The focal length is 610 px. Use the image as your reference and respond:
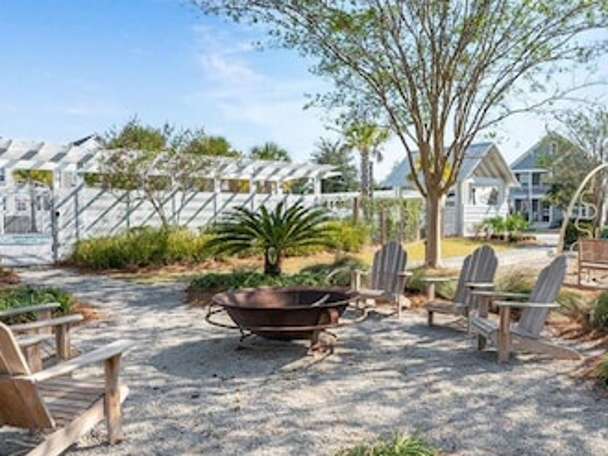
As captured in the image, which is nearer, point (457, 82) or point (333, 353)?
point (333, 353)

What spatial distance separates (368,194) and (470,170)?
750cm

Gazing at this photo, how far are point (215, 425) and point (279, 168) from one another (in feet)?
63.3

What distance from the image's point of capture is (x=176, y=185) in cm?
1849

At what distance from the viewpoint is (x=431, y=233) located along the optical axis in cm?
1226

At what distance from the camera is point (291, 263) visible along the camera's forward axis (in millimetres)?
14562

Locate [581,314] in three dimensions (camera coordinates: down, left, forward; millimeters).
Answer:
(1095, -3481, 7244)

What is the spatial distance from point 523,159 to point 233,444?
1591 inches

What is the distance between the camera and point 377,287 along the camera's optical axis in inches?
347

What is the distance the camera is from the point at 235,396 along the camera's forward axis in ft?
16.8

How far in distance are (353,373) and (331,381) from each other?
12.1 inches

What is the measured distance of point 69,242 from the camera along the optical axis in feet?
59.4

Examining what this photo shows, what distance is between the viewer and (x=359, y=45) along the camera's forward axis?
38.6ft

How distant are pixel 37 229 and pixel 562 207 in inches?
1033

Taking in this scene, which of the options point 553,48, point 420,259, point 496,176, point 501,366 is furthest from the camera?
point 496,176

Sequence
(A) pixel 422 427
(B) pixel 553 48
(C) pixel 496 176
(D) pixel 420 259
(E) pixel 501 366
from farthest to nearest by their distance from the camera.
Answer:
(C) pixel 496 176 → (D) pixel 420 259 → (B) pixel 553 48 → (E) pixel 501 366 → (A) pixel 422 427

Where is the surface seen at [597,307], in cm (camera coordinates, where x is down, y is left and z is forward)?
(95, -351, 687)

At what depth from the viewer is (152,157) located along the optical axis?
17.3 metres

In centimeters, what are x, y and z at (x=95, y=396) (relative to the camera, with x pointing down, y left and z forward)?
(107, 129, 415)

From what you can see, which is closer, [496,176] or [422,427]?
[422,427]

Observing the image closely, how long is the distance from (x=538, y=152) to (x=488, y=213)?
8859 millimetres

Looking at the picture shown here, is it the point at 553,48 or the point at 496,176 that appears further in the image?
the point at 496,176

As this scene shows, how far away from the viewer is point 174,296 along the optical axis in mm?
10717
